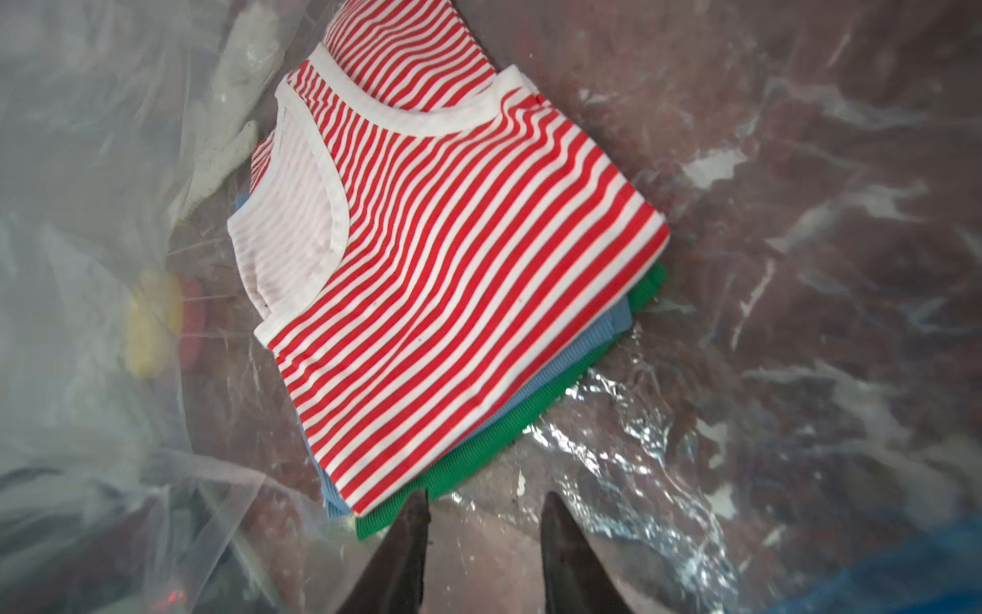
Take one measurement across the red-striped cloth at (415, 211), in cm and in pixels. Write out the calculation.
Physical span: about 19.2 cm
Endpoints: (267, 346), (542, 97)
Span in pixels = sqrt((542 - 267)^2 + (346 - 97)^2) = 371 px
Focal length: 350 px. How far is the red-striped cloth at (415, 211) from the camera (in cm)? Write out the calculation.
Depth = focal length * physical span / span in pixels = 350 * 19.2 / 371 = 18.1 cm
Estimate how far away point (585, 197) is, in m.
0.133
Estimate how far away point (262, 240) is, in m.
0.239
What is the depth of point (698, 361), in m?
0.139
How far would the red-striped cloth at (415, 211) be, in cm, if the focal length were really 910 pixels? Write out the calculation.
Depth = focal length * physical span / span in pixels = 910 * 19.2 / 371 = 47.1 cm
